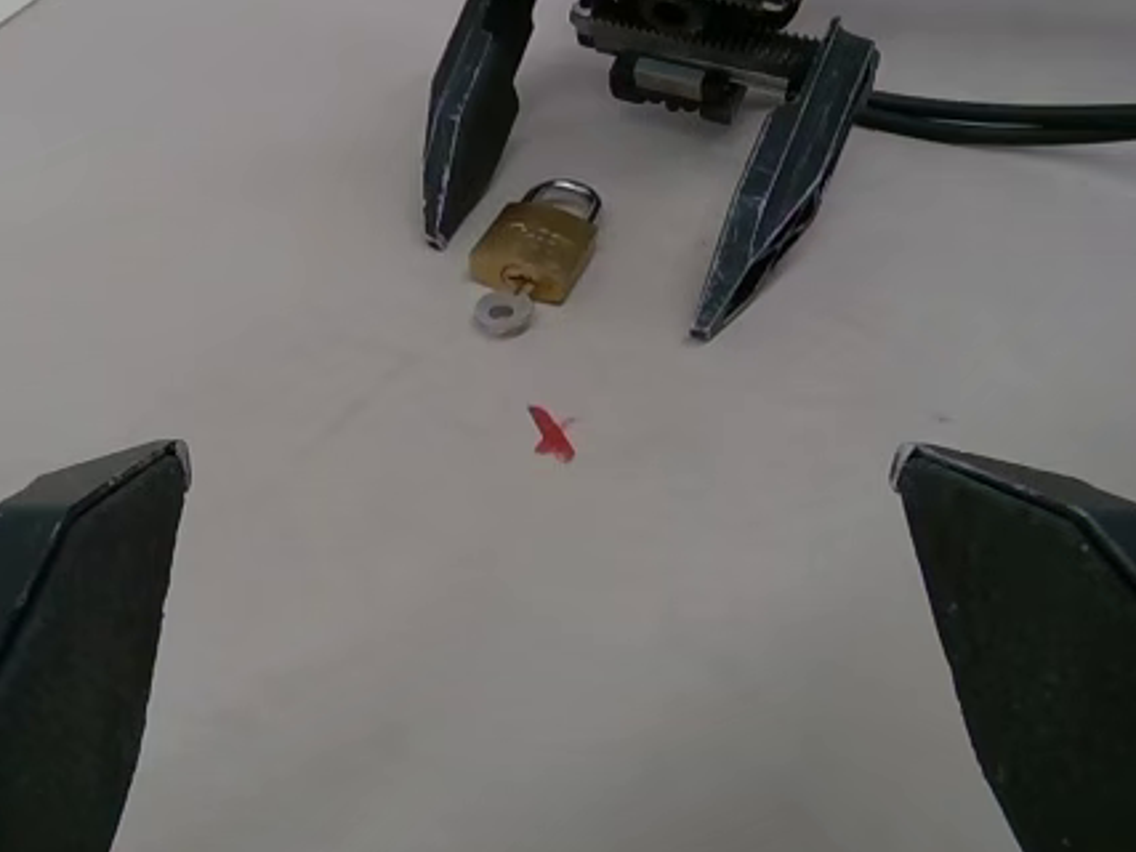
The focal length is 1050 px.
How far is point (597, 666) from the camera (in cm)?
17.3
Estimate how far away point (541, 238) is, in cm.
24.6
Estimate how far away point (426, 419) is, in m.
0.219
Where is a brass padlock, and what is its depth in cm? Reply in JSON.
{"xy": [536, 251], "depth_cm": 24.3}
